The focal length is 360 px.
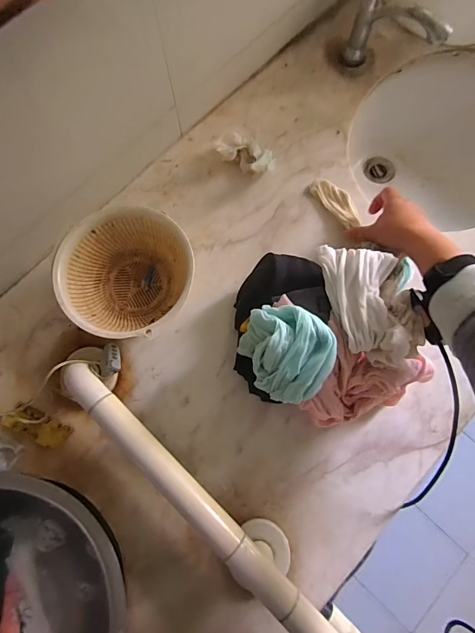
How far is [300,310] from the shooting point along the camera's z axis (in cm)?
37.8

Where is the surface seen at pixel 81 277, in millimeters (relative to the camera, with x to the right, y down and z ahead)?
(-214, -54, 496)

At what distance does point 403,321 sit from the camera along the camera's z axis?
40.9 centimetres

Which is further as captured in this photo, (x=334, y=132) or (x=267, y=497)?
(x=334, y=132)

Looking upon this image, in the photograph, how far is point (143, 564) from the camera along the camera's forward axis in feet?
1.471

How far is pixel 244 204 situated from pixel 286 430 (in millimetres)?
341

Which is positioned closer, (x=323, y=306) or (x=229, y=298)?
(x=323, y=306)

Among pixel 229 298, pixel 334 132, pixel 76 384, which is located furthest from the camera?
pixel 334 132

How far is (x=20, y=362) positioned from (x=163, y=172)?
355 mm

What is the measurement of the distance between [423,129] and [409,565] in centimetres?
128.2

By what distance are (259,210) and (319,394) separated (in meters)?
0.297

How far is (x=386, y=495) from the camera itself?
0.465 m

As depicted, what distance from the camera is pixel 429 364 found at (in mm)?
430

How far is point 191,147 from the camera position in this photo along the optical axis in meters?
0.586

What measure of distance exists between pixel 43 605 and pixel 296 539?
0.339m

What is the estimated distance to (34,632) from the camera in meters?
0.457

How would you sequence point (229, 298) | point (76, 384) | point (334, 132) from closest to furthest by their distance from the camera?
1. point (76, 384)
2. point (229, 298)
3. point (334, 132)

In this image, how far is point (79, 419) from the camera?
48.7cm

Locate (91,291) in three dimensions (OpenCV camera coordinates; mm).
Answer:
(-205, -35, 508)

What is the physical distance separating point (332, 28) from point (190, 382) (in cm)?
66.5

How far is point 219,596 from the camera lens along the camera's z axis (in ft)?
1.450

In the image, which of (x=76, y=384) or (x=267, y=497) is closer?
(x=76, y=384)

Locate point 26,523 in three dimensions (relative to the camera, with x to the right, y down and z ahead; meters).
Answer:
(-0.278, 0.273, 0.477)
